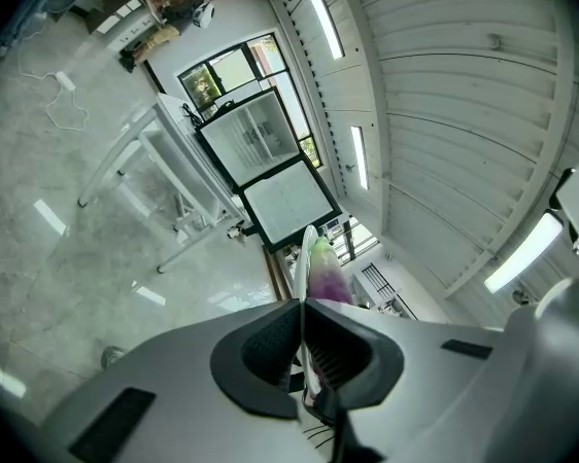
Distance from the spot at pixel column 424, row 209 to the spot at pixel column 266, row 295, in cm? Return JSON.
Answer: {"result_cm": 297}
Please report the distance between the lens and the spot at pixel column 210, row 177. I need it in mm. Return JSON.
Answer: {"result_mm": 703}
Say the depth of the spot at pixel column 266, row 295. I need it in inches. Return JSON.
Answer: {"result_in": 99}
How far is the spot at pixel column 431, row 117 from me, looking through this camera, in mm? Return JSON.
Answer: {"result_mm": 1092}
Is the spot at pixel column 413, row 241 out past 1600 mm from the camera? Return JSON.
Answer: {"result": true}
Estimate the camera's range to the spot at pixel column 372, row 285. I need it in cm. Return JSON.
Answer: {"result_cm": 367}
